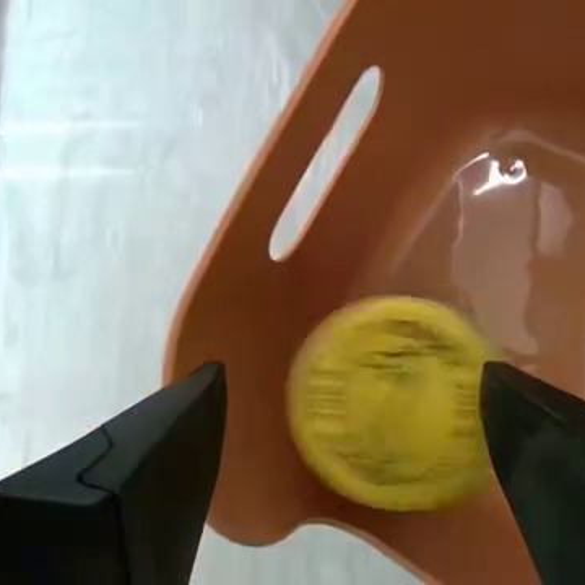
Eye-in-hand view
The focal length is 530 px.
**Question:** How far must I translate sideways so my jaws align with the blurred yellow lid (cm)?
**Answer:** 1 to the right

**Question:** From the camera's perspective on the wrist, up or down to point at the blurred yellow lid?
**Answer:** down

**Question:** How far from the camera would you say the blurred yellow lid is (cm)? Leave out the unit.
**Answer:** 13

